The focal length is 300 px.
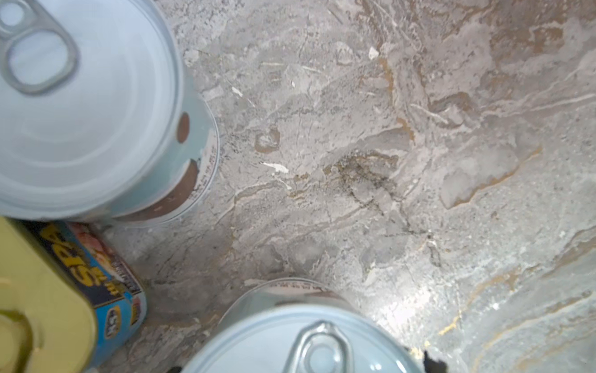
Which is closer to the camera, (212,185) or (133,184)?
(133,184)

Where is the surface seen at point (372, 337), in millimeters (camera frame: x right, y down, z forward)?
(19, 37, 75)

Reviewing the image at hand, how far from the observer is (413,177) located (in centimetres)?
16.1

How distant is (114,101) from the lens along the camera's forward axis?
0.093m

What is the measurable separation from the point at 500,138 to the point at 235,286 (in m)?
0.163

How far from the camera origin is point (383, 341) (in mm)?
75

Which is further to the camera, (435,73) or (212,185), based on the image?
(435,73)

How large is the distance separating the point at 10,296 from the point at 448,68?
214 mm

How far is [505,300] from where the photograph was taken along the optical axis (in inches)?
6.12

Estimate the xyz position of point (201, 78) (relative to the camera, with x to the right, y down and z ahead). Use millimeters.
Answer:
(-50, -51, 159)

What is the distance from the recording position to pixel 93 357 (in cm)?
9.6

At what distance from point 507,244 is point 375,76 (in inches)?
4.42

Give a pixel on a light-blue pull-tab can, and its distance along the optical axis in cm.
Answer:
(39,85), 9.2 cm

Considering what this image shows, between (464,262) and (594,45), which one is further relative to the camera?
(594,45)

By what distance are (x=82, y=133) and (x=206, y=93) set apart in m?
0.076

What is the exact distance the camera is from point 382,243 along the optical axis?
0.154 m

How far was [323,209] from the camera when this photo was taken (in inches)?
6.07

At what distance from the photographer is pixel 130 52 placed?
0.095 m
